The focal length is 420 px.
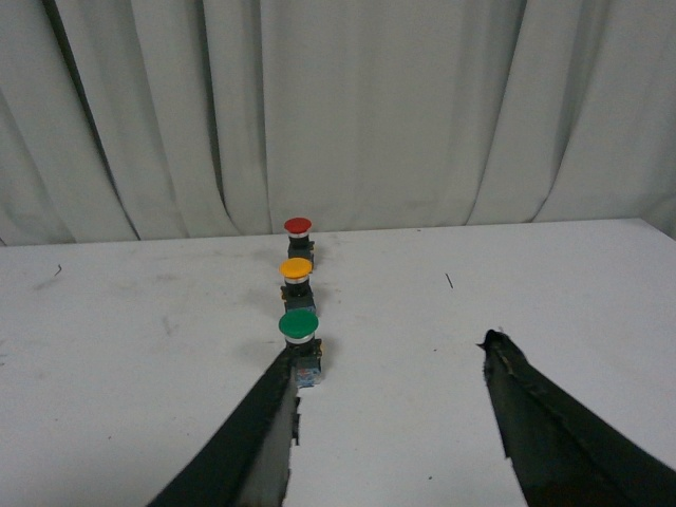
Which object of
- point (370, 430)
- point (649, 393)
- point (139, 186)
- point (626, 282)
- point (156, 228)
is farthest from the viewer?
point (156, 228)

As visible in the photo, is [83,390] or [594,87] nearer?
[83,390]

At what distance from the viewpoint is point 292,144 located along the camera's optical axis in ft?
1.99

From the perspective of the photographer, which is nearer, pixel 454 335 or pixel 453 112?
pixel 454 335

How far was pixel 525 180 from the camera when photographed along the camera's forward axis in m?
0.66

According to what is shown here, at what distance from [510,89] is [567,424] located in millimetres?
595

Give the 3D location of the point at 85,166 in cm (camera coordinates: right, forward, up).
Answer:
(-37.6, 61.7, 13.7)

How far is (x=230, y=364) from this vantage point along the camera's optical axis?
0.46 m

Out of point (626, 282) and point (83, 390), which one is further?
point (626, 282)

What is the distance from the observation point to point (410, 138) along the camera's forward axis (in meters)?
0.61

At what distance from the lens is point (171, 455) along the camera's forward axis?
0.37 meters

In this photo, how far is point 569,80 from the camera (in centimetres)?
58.0

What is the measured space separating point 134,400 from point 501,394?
42.4cm

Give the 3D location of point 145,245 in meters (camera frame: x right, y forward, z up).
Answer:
(-0.321, 0.694, 0.022)

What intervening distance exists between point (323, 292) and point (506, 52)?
0.40 metres

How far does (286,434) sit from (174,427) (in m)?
0.36

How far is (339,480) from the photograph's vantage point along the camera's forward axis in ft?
1.13

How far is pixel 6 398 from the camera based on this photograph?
42.6cm

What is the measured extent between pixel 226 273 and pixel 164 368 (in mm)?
190

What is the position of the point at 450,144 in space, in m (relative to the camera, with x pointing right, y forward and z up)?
(0.165, 0.622, 0.170)

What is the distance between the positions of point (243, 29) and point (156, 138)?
199mm

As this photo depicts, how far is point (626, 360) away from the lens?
449 millimetres

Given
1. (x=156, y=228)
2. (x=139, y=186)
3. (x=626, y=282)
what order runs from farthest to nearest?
(x=156, y=228) > (x=139, y=186) > (x=626, y=282)
